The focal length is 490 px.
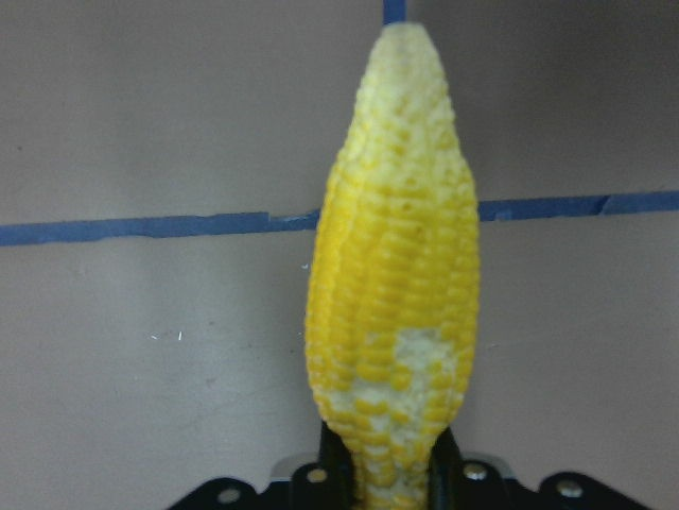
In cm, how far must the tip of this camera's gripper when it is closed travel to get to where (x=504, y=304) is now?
15.7

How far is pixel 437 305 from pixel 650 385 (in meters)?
0.257

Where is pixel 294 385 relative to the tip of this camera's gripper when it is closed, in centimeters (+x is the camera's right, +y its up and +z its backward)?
(-4.2, -2.1, -13.8)

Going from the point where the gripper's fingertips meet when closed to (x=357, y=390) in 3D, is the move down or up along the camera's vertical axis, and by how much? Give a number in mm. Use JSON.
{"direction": "up", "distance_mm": 22}

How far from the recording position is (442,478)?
0.130 meters

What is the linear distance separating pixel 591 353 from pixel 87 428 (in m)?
0.313

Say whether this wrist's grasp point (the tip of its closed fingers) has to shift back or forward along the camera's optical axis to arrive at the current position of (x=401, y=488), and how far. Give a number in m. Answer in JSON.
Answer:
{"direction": "back", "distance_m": 0.025}

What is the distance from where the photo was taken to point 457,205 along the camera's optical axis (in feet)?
0.418

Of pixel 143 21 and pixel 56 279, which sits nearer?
pixel 143 21

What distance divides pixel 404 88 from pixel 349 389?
80 millimetres

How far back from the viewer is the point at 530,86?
0.261m

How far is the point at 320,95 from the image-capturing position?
0.847 feet

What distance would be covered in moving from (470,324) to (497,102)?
0.171 m

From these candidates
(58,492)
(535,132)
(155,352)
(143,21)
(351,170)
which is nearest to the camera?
(351,170)

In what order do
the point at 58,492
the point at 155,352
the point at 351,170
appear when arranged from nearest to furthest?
the point at 351,170
the point at 155,352
the point at 58,492

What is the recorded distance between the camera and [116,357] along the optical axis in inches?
11.37

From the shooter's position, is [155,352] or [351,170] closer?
[351,170]

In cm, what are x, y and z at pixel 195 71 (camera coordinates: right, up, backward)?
(-7.6, 9.4, -25.2)

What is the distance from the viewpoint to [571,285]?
0.289 metres

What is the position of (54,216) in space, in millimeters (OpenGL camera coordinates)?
(-158, 21, -267)

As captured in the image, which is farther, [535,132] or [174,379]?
[174,379]

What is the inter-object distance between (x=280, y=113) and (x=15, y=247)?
0.540 ft

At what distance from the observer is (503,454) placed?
31.7cm

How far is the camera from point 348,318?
132 millimetres

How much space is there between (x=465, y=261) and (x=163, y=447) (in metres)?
0.257

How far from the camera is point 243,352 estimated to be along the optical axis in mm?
292

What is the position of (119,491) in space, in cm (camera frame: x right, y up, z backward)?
(-14.4, -15.1, -31.3)
